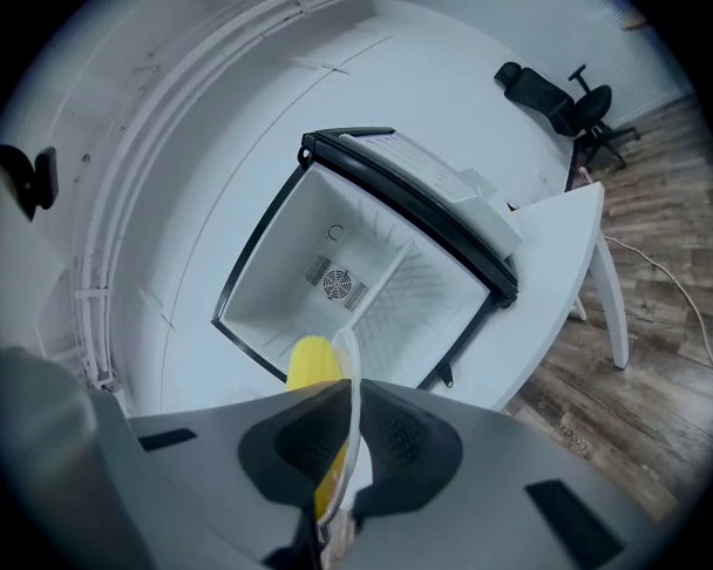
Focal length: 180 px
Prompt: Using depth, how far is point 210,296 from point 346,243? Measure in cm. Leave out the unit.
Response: 117.9

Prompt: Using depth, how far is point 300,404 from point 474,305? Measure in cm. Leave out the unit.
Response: 35.1

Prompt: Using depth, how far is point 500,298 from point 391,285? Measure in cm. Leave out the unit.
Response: 28.9

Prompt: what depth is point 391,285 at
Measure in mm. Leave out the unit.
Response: 514

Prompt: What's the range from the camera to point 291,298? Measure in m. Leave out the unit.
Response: 0.531

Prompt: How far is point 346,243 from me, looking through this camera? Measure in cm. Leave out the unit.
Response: 51.5

